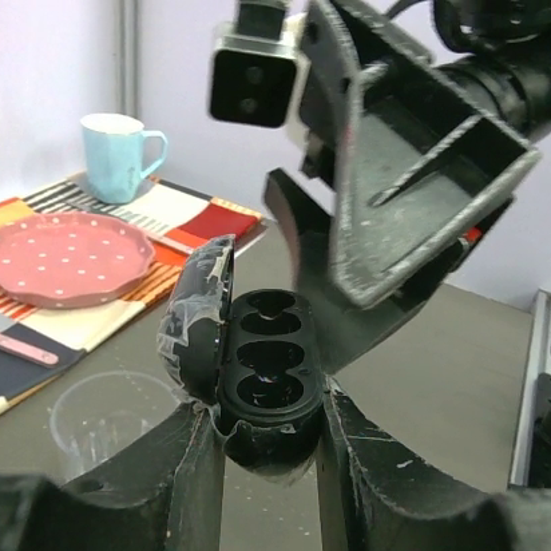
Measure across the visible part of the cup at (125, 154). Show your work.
Physical size ~ 12.2 cm
Edges: (125, 115), (125, 202)
Size in the image = 202 - 115 = 87 px
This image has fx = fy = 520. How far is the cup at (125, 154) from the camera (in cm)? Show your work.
Depth = focal length * physical size / size in the image = 520 * 12.2 / 87 = 72.9 cm
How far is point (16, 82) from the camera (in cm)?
71.0
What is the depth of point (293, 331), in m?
0.140
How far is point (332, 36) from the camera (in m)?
0.184
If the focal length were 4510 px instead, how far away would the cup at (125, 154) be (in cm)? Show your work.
Depth = focal length * physical size / size in the image = 4510 * 12.2 / 87 = 632.4 cm
